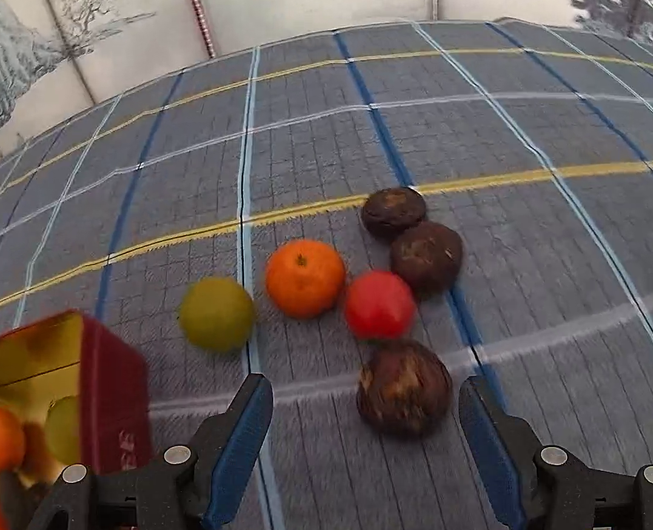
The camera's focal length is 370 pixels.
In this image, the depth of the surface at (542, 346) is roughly 14.9 cm.
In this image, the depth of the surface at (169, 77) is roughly 42.4 cm.
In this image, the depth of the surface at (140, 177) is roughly 28.4 cm.
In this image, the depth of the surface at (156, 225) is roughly 24.2 cm.
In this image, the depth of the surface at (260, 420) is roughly 10.1 cm.
